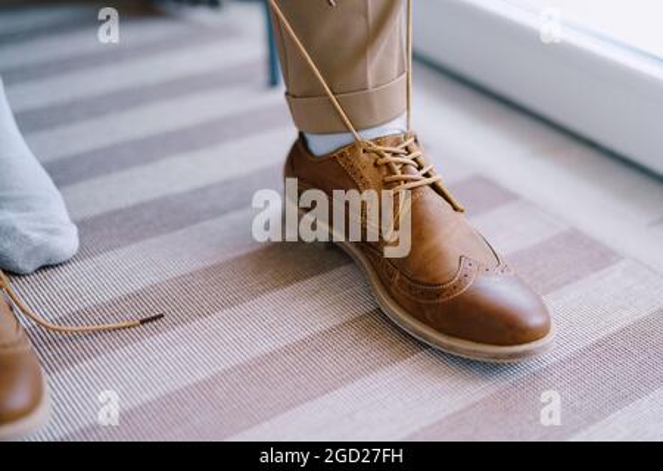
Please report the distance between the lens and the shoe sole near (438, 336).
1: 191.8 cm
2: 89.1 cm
2: 89.1 cm
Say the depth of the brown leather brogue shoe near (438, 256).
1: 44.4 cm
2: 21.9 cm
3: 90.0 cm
3: 90.0 cm
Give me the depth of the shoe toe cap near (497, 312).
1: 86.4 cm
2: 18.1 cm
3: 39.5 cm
1: 86.4 cm
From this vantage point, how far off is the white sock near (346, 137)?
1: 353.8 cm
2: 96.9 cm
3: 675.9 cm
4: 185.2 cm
2: 96.9 cm
